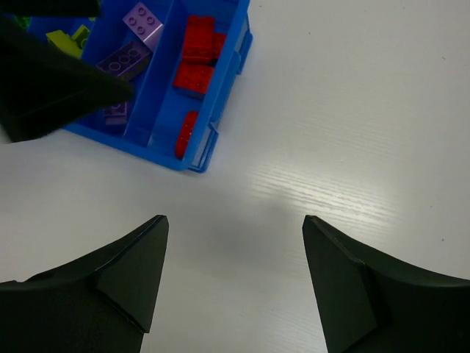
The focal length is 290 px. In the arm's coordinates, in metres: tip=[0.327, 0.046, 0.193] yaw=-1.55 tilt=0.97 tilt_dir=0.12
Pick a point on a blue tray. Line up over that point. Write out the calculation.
Blue tray: pixel (149, 136)
Where the gripper would land: (260, 215)
Error right in the picture: about -0.141 m
Error up in the picture: about 0.101 m
Picture right, in the arm's axes = (cos(yaw), sin(yaw)) = (cos(-1.55), sin(-1.55)) = (0.021, -1.000)
Picture up, in the arm's axes = (-sin(yaw), cos(yaw)) = (1.000, 0.021)
Move = error right * picture right + error up * picture up = -0.141 * (0.021, -1.000) + 0.101 * (1.000, 0.021) = (0.098, 0.143) m
New position = tip + move = (0.327, 0.046) + (0.098, 0.143) = (0.425, 0.189) m
Length of the move = sqrt(0.098^2 + 0.143^2) = 0.173 m
Lined up before the move (within 0.02 m)? 0.173 >= 0.02, so no
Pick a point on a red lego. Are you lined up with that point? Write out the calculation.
Red lego: pixel (198, 43)
Where the gripper would land: (260, 215)
Error right in the picture: about -0.065 m
Error up in the picture: about 0.193 m
Picture right, in the arm's axes = (cos(yaw), sin(yaw)) = (cos(-1.55), sin(-1.55)) = (0.021, -1.000)
Picture up, in the arm's axes = (-sin(yaw), cos(yaw)) = (1.000, 0.021)
Move = error right * picture right + error up * picture up = -0.065 * (0.021, -1.000) + 0.193 * (1.000, 0.021) = (0.192, 0.069) m
New position = tip + move = (0.327, 0.046) + (0.192, 0.069) = (0.519, 0.115) m
Length of the move = sqrt(0.192^2 + 0.069^2) = 0.204 m
Lined up (within 0.02 m)? 0.204 >= 0.02, so no
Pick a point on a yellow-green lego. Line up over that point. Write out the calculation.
Yellow-green lego: pixel (57, 38)
Where the gripper would land: (260, 215)
Error right in the picture: about -0.247 m
Error up in the picture: about 0.218 m
Picture right, in the arm's axes = (cos(yaw), sin(yaw)) = (cos(-1.55), sin(-1.55)) = (0.021, -1.000)
Picture up, in the arm's axes = (-sin(yaw), cos(yaw)) = (1.000, 0.021)
Move = error right * picture right + error up * picture up = -0.247 * (0.021, -1.000) + 0.218 * (1.000, 0.021) = (0.213, 0.252) m
New position = tip + move = (0.327, 0.046) + (0.213, 0.252) = (0.540, 0.298) m
Length of the move = sqrt(0.213^2 + 0.252^2) = 0.330 m
Lined up before the move (within 0.02 m)? 0.330 >= 0.02, so no
